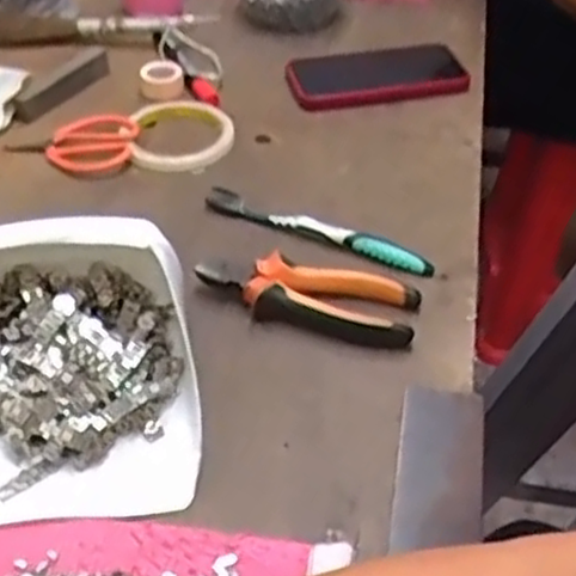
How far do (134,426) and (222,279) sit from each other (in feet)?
0.428

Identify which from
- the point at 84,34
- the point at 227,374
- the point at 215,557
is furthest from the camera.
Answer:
the point at 84,34

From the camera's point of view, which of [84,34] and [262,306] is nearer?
[262,306]

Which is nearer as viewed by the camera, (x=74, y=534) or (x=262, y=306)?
(x=74, y=534)

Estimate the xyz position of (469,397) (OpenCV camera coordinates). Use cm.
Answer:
(11.2, 6.7, 52.8)

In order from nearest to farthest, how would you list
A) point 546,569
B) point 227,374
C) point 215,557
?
point 546,569 → point 215,557 → point 227,374

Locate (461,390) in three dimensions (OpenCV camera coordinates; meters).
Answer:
(0.111, 0.065, 0.548)

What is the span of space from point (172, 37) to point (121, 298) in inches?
15.54

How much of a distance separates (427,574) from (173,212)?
0.413 meters

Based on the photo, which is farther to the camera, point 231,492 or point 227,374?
point 227,374

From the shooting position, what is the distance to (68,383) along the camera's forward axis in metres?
0.510

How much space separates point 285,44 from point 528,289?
2.623 feet

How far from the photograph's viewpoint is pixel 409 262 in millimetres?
628

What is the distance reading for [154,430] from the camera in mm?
516

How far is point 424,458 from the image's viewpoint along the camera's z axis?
0.501 metres

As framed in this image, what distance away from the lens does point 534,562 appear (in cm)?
33.5

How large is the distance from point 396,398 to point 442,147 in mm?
307

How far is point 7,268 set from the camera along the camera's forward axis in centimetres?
56.1

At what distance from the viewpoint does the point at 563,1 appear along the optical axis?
3.504 ft

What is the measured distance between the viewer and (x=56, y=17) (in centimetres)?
89.1

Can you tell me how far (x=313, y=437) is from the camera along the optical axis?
520mm

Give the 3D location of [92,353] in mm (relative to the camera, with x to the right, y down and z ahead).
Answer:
(-116, 39, 518)

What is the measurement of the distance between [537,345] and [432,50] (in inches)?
12.55
